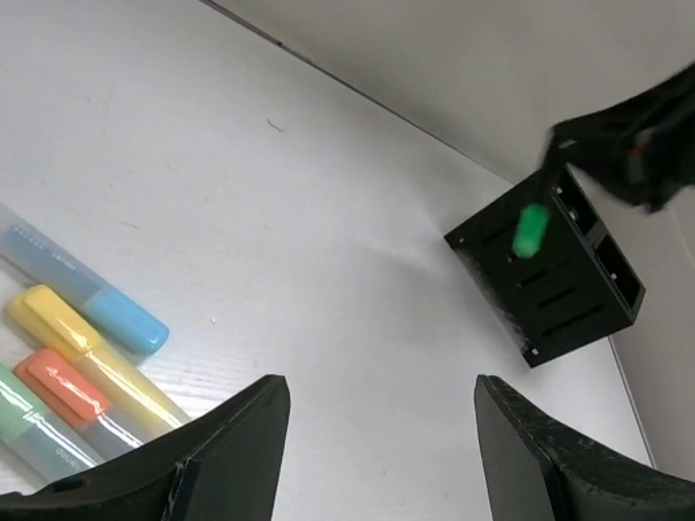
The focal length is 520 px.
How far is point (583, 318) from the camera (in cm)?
56.1
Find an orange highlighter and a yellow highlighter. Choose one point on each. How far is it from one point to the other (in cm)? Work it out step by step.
Orange highlighter: pixel (47, 374), depth ≈ 26.0 cm
Yellow highlighter: pixel (39, 310), depth ≈ 27.1 cm
Difference across the image ≈ 3.5 cm
Depth difference = 27.1 - 26.0 = 1.1 cm
Total distance = sqrt(difference across the image^2 + depth difference^2) = sqrt(3.5^2 + 1.1^2) = 3.7 cm
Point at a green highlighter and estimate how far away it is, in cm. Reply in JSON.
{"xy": [12, 413], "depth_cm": 24.5}
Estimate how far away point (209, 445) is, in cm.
9.3
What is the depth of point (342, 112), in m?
0.576
